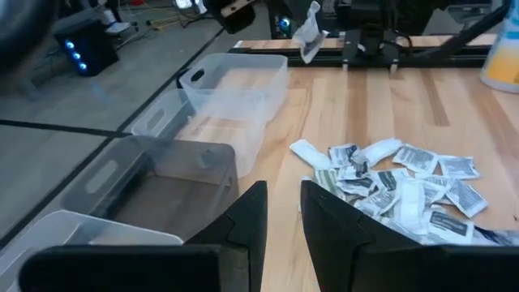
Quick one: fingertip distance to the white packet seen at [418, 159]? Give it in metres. I estimate 0.368 metres.
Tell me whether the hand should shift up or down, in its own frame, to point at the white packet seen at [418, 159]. Go down.
